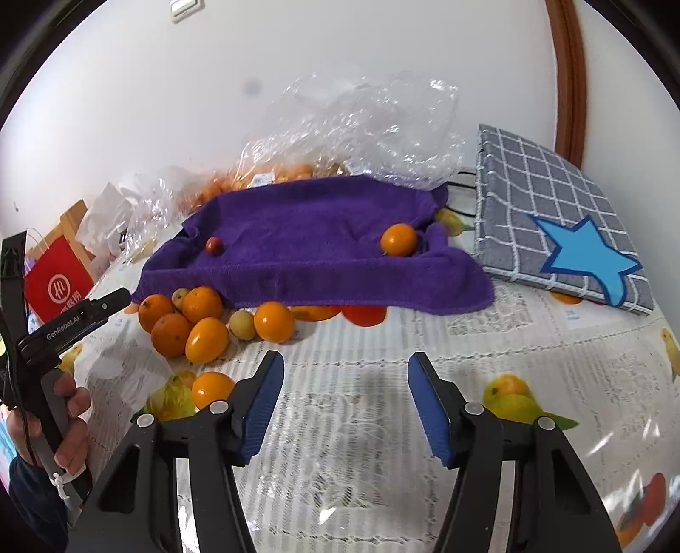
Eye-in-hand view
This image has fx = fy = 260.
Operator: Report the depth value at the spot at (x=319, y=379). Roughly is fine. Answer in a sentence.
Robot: In camera coordinates, the spot at (x=319, y=379) has a depth of 0.17 m.
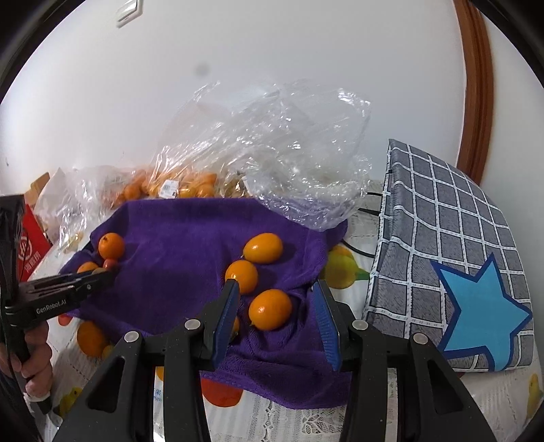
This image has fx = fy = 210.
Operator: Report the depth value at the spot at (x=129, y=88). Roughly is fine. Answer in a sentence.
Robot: In camera coordinates, the spot at (x=129, y=88) has a depth of 0.33 m.
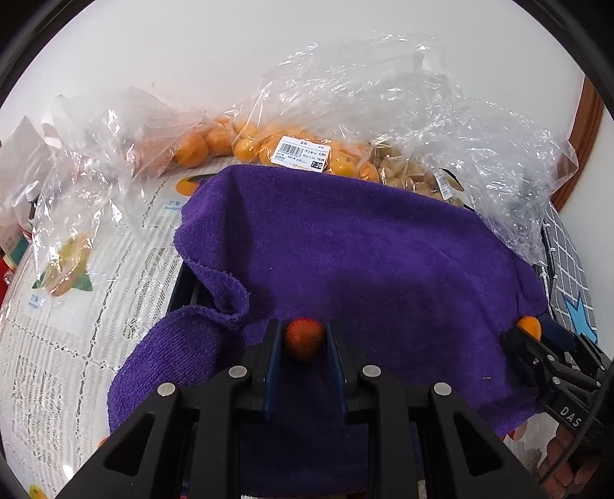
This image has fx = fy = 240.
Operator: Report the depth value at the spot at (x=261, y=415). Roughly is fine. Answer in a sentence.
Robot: In camera coordinates, the spot at (x=261, y=415) has a depth of 0.06 m.
